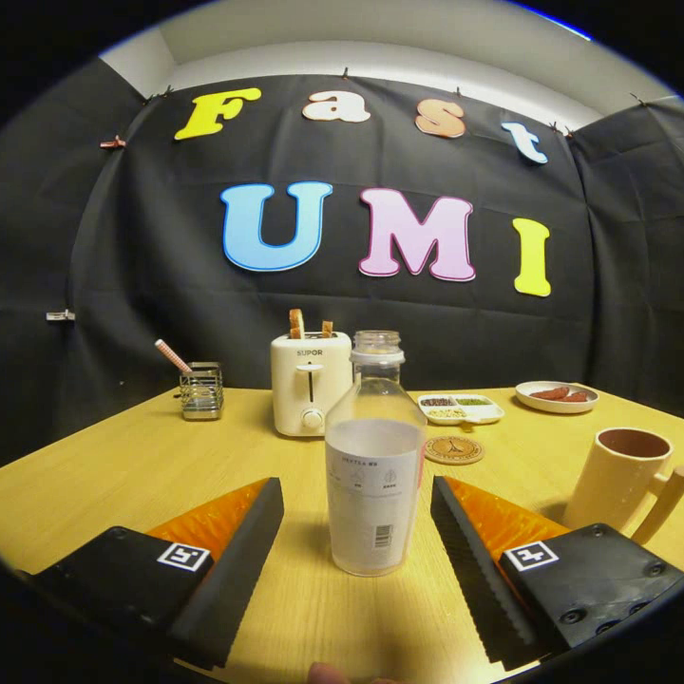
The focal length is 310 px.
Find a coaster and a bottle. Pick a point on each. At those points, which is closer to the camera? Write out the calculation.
Coaster: pixel (454, 449), depth ≈ 40.8 cm
Bottle: pixel (373, 465), depth ≈ 15.5 cm
Comparison: 15.5 < 40.8
Closer: bottle
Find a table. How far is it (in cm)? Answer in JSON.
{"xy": [128, 465], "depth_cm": 29.9}
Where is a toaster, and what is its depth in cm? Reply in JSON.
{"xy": [309, 382], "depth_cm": 42.3}
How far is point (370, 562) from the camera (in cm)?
17.2
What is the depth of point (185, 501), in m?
0.257
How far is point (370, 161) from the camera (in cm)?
74.1
